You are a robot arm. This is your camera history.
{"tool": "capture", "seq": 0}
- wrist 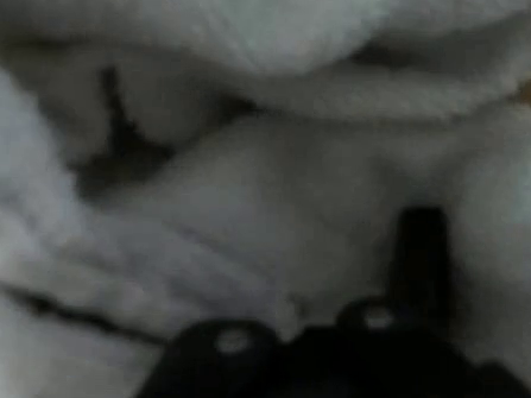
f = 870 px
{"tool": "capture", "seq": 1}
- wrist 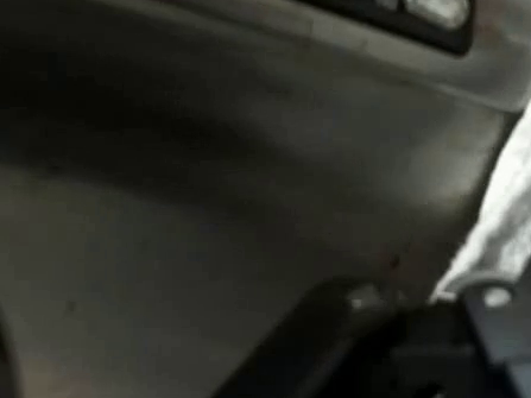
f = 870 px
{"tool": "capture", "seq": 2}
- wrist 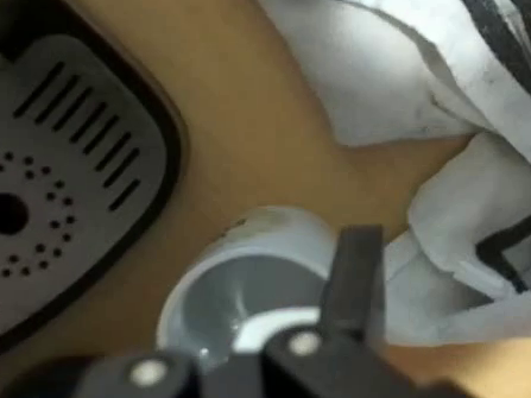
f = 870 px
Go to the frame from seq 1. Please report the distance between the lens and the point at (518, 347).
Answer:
I'd say 10.8cm.
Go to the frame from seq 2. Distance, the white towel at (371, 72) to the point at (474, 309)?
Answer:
Best guess: 11.2cm.
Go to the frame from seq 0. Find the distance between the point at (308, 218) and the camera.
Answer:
Close to 14.7cm.
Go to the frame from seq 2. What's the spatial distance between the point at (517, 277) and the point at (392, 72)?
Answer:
I'd say 10.9cm.
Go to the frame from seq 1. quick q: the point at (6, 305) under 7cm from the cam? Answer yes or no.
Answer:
No.
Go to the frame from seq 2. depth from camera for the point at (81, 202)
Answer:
Roughly 41.3cm.
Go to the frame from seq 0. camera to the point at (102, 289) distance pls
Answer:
Its depth is about 13.5cm.
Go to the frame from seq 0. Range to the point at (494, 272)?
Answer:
Estimated at 12.9cm.
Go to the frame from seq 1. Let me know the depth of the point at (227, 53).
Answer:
That's 14.3cm.
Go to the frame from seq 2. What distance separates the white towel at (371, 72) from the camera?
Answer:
The camera is 37.8cm from the white towel at (371, 72).
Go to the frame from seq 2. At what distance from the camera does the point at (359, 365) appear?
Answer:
Looks like 10.3cm.
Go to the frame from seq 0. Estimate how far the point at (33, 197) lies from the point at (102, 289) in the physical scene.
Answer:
The distance is about 1.6cm.
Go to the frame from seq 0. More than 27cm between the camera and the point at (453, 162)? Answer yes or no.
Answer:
No.
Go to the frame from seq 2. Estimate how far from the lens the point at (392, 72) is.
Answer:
Roughly 37.5cm from the viewpoint.
